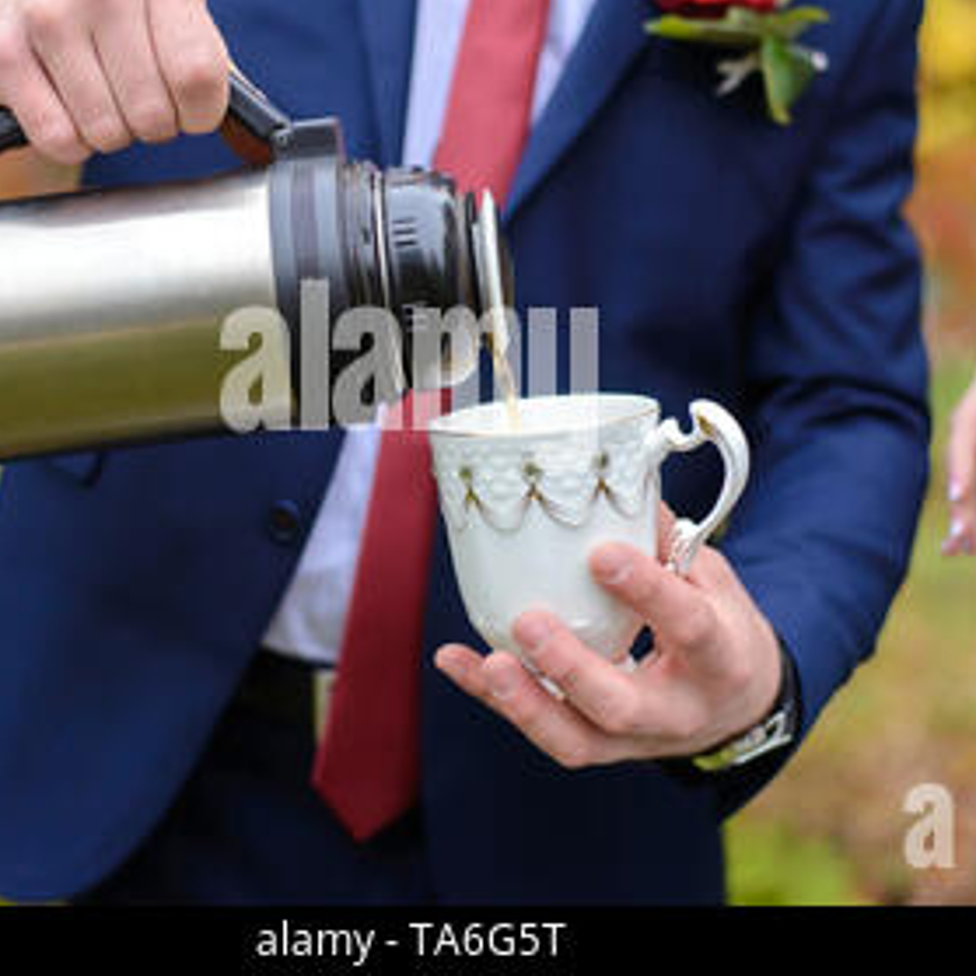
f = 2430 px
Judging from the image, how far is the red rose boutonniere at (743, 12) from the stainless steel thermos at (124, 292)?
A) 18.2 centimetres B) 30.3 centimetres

B) 30.3 centimetres

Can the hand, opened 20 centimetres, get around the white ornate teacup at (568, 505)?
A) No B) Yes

B) Yes

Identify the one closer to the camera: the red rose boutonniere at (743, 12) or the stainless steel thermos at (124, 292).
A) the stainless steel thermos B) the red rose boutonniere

A) the stainless steel thermos

